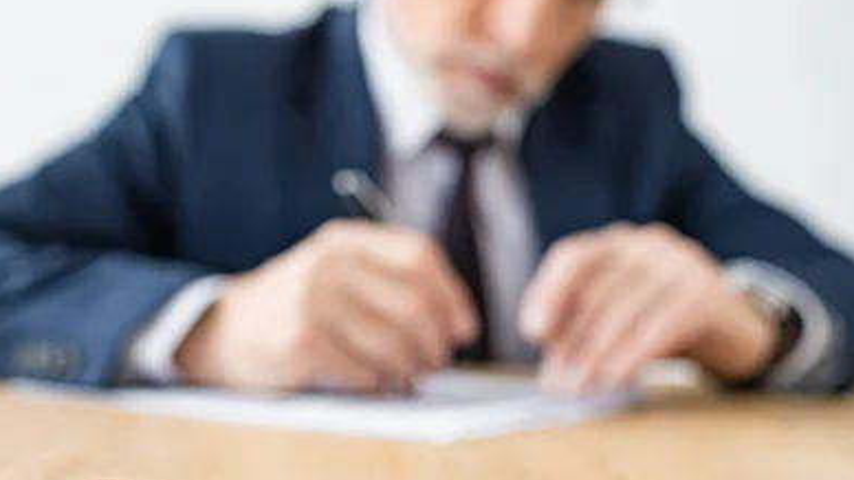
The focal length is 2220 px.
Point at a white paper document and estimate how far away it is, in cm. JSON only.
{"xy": [370, 415], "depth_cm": 89.9}
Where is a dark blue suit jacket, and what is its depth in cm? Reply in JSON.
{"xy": [269, 194], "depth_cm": 121.5}
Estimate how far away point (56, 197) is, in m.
1.19
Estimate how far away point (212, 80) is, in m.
1.24
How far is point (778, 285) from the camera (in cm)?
112.4
